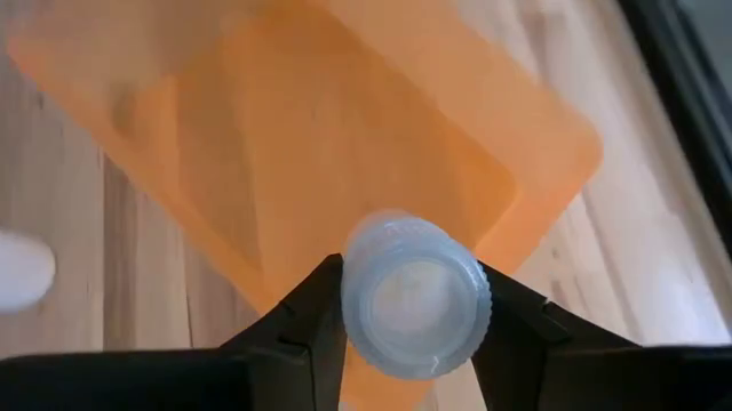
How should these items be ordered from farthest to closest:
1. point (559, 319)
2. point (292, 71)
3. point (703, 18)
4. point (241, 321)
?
point (703, 18) → point (292, 71) → point (241, 321) → point (559, 319)

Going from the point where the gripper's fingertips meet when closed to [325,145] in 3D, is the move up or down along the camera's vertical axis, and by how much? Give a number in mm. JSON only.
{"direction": "up", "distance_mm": 60}

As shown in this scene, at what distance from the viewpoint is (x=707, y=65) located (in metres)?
0.312

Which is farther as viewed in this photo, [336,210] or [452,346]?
[336,210]

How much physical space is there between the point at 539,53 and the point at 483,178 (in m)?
0.131

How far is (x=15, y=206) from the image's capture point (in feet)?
0.724

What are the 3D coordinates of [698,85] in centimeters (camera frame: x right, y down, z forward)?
(26.9, -10.1, 30.3)

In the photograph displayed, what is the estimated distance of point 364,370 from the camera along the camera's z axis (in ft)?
0.703

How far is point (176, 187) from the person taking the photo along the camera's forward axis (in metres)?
0.234

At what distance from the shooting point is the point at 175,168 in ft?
0.776

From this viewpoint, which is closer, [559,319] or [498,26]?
[559,319]

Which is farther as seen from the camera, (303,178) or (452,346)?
(303,178)

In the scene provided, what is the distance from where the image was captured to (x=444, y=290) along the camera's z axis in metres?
0.077

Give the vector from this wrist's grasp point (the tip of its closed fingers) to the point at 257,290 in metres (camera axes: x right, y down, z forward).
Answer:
(-0.080, 0.032, 0.113)

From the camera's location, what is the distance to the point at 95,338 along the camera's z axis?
206mm

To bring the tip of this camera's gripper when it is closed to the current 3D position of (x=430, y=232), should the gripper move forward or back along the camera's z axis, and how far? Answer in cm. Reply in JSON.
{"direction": "back", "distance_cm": 2.8}

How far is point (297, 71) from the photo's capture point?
270 mm

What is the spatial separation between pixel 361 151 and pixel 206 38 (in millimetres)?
141

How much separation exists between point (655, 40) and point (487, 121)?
186 mm

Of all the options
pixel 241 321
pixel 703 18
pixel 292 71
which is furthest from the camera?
pixel 703 18

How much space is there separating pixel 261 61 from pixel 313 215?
124mm

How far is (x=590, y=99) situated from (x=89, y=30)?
384 millimetres

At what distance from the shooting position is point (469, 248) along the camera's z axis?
0.803 ft

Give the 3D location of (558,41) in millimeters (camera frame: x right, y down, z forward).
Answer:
(158, -141, 314)

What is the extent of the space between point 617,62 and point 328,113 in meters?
0.256

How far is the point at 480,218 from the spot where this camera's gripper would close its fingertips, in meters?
0.157

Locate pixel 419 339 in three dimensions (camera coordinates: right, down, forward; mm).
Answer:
(10, 28, 78)
